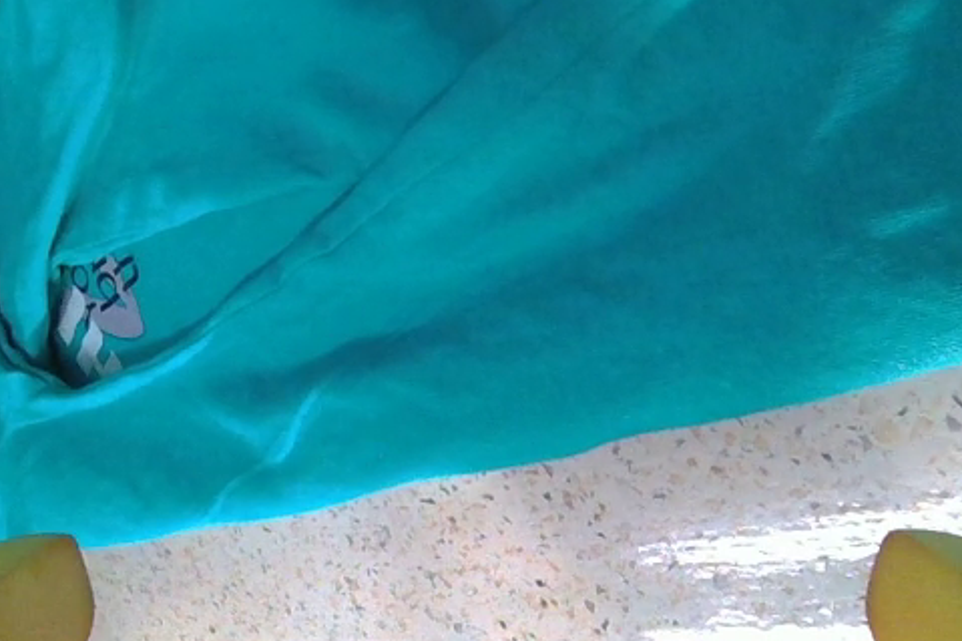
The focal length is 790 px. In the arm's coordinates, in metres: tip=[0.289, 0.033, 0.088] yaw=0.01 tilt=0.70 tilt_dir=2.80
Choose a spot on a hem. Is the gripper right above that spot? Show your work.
Hem: at (623, 394)
Going straight down, the gripper lands at: (718, 390)
Error right in the image: about -0.019 m
Error up in the image: about -0.005 m
Image right, in the arm's axes = (cos(yaw), sin(yaw)) = (cos(0.01), sin(0.01)) = (1.000, 0.010)
Image up, in the arm's axes = (-sin(yaw), cos(yaw)) = (-0.010, 1.000)
Move = error right * image right + error up * image up = -0.019 * (1.000, 0.010) + (-0.005) * (-0.010, 1.000) = (-0.019, -0.005) m
Target = tip + move = (0.289, 0.033) + (-0.019, -0.005) = (0.270, 0.028) m
Length of the move = sqrt((-0.019)^2 + (-0.005)^2) = 0.01965 m
Lined up (within 0.02 m)? 0.01965 < 0.02, so yes
